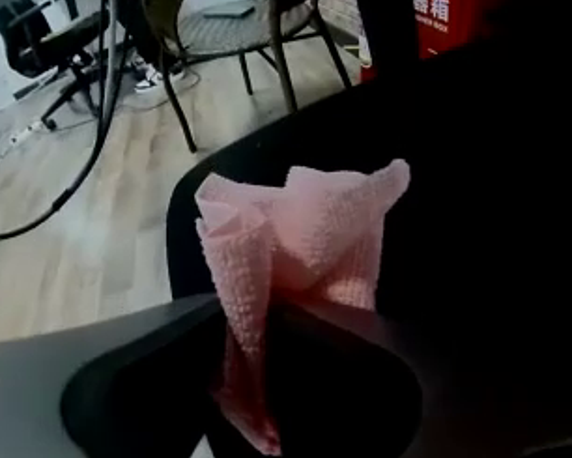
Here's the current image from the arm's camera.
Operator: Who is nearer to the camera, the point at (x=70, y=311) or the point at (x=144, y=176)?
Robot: the point at (x=70, y=311)
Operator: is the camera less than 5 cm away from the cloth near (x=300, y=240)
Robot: no
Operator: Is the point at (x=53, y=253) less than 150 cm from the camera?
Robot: yes
